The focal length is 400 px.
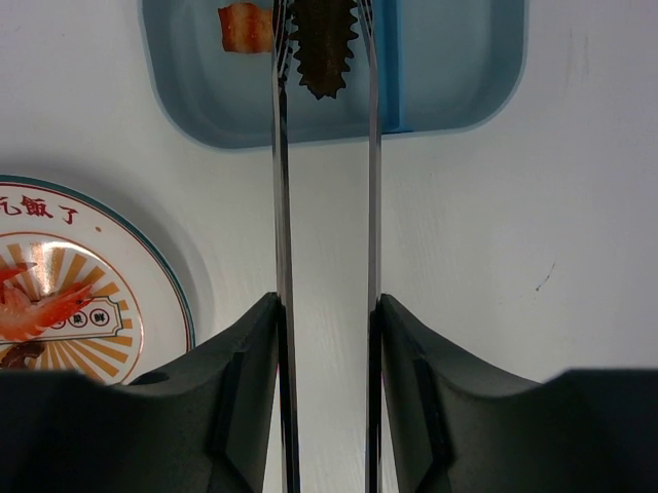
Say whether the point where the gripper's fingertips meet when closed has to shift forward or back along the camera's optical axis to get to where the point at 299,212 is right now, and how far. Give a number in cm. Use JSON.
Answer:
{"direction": "forward", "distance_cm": 11.0}

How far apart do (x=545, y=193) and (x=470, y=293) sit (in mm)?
83

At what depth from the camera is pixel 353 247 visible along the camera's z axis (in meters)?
0.268

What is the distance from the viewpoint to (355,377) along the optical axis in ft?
0.969

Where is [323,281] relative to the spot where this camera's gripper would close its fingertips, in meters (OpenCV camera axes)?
(-0.005, 0.002, 0.124)

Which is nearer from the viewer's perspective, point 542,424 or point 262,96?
point 542,424

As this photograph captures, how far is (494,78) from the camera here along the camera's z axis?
23.1 centimetres

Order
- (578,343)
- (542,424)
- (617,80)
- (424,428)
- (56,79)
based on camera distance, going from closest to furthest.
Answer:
(542,424) → (424,428) → (56,79) → (617,80) → (578,343)

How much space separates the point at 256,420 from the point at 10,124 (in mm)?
242

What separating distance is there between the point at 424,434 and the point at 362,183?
0.640ft

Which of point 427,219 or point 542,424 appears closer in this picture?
point 542,424

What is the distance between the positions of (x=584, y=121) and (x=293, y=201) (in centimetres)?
19.4

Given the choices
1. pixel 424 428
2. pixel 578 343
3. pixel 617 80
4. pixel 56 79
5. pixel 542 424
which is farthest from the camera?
pixel 578 343

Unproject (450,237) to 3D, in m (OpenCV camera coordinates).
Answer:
(0.079, -0.009, 0.271)

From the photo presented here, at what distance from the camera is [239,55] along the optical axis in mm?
229

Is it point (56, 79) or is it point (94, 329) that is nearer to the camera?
point (56, 79)

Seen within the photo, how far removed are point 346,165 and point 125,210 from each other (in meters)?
0.141

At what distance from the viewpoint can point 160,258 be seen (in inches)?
9.36

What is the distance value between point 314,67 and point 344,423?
0.248m

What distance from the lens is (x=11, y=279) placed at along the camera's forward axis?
9.84 inches

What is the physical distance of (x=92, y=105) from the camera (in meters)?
0.232

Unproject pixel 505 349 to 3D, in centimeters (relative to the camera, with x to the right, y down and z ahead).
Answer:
(12.8, 7.4, 29.8)

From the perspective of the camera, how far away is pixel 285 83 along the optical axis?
0.229m

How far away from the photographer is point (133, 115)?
0.235 m

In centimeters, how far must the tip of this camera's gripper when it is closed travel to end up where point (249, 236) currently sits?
12.7

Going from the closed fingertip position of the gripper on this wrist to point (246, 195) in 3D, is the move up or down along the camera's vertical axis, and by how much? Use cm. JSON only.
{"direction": "up", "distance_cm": 5.4}

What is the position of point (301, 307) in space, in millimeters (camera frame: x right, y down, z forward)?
(-22, 39, 277)
